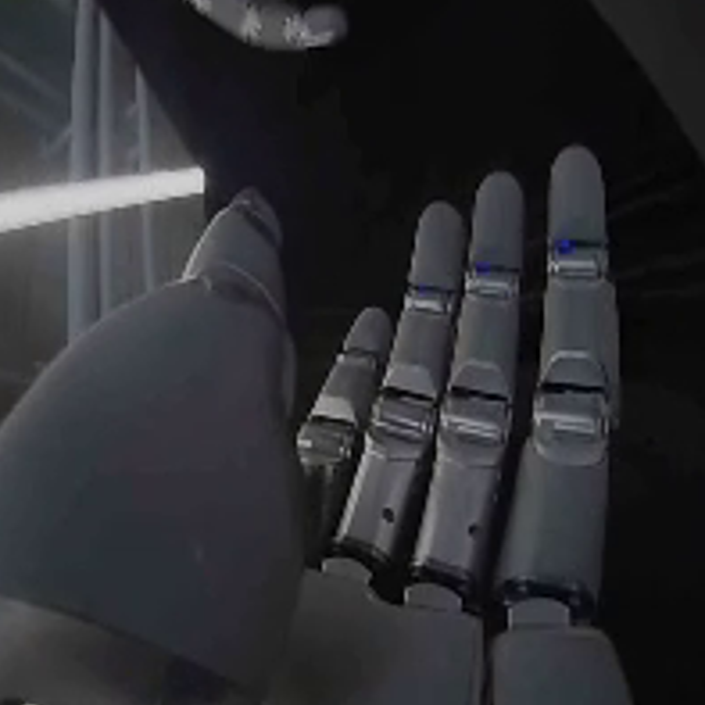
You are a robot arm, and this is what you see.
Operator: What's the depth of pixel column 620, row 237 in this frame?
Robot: The depth is 3.4 ft.
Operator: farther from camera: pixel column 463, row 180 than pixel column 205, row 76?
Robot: No
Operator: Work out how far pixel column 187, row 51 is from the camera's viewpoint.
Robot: Estimated at 4.9 ft.
